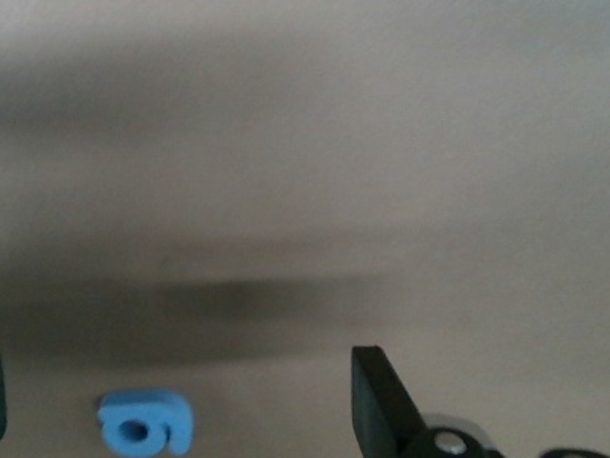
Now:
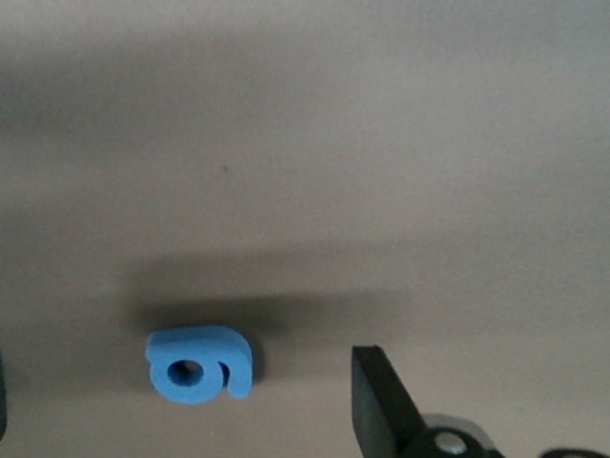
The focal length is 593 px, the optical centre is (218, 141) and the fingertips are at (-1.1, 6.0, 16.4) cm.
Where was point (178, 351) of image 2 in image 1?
[128, 411]
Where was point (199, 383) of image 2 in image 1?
[144, 440]
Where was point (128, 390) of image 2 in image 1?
[81, 445]
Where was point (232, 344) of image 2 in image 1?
[175, 407]
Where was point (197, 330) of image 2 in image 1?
[147, 392]
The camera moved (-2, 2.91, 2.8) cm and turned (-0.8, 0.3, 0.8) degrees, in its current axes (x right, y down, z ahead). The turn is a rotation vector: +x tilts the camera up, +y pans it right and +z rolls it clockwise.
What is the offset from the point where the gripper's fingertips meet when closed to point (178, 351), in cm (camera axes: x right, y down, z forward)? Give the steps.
Same point in image 1: (128, 411)
Lens distortion: small
With the camera's turn undone = (128, 411) rotated by (0.8, -0.3, -0.8) degrees = (129, 403)
Disparity in y = 403 - 351 = 52 px
Pixels from centre = 403 - 141 = 262 px
Depth = (focal length * move down - pixels from centre * move ahead) / disparity = (593 * 2.91 - 262 * 2.8) / 52 = (1725.63 - 733.6) / 52 = 992.03 / 52 = 19.1 cm
Right of the camera = (x - centre x) * depth / focal length = (178 - 218) * 19.1 / 593 = -1.3 cm
Down from the camera = (y - centre y) * depth / focal length = (351 - 141) * 19.1 / 593 = 6.8 cm
From the fingertips = (right, down, depth) - fingertips = (-1.3, 6.8, 19.1) - (-1.1, 6.0, 16.4) = (-0.2, 0.8, 2.7) cm
Would closing now pinch that exact spot? no
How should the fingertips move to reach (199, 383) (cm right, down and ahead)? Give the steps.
Same point in image 1: (144, 440)
Lens distortion: small
With the camera's turn undone = (144, 440) rotated by (0.8, -0.3, -0.8) degrees = (145, 431)
Disparity in x = 145 - 199 = -54 px
Pixels from centre = 145 - 218 = -73 px
Depth = (focal length * move right - pixels from centre * move ahead) / disparity = (593 * (-2) - (-73) * 2.8) / (-54) = (-1186 - (-204.4)) / (-54) = -981.6 / (-54) = 18.2 cm
Right of the camera = (x - centre x) * depth / focal length = (199 - 218) * 18.2 / 593 = -0.6 cm
Down from the camera = (y - centre y) * depth / focal length = (383 - 141) * 18.2 / 593 = 7.4 cm
From the fingertips = (right, down, depth) - fingertips = (-0.6, 7.4, 18.2) - (-1.1, 6.0, 16.4) = (0.5, 1.4, 1.8) cm
Would closing now pinch that exact spot? no
